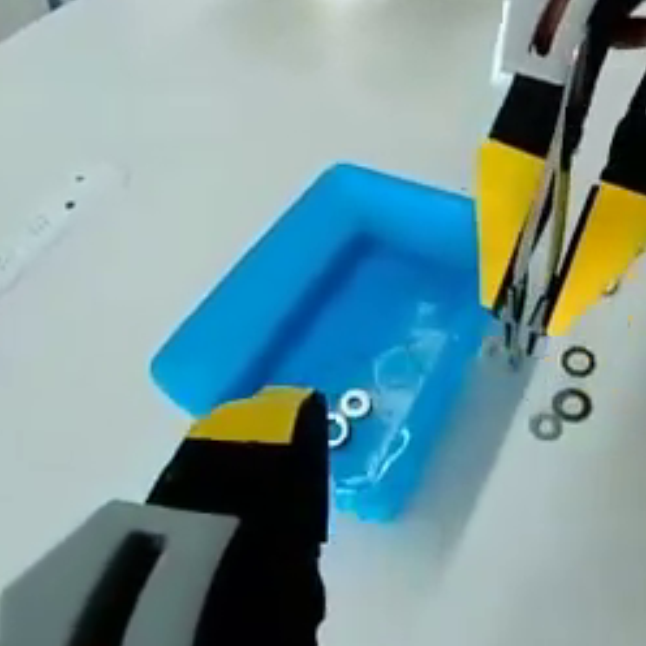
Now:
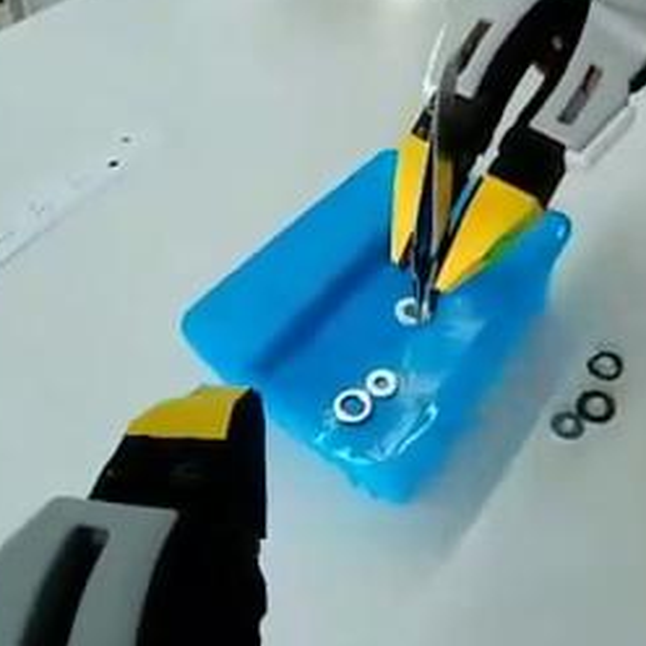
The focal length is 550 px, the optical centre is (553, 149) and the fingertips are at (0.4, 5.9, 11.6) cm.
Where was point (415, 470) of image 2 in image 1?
[398, 488]
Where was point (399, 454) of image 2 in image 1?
[383, 474]
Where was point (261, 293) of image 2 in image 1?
[225, 328]
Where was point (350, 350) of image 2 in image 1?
[320, 374]
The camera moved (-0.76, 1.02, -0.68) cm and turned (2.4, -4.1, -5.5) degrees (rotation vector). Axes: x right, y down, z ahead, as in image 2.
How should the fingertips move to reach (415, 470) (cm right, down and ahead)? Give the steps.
Match in image 1: (398, 488)
Lens distortion: too large to triangulate
Depth by eye ≈ 18.7 cm
Right of the camera ≈ -5.5 cm
Down from the camera ≈ 12.8 cm
From the fingertips = (right, down, depth) − fingertips = (-5.5, 12.8, 18.7) − (0.4, 5.9, 11.6) = (-5.9, 6.9, 7.1) cm
Is that point where the fingertips would close? no
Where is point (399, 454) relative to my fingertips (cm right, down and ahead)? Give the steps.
Match in image 1: (383, 474)
Lens distortion: too large to triangulate
Depth by eye ≈ 16.5 cm
Right of the camera ≈ -5.3 cm
Down from the camera ≈ 10.6 cm
From the fingertips = (right, down, depth) − fingertips = (-5.3, 10.6, 16.5) − (0.4, 5.9, 11.6) = (-5.7, 4.7, 4.9) cm
Is that point where the fingertips would close? no
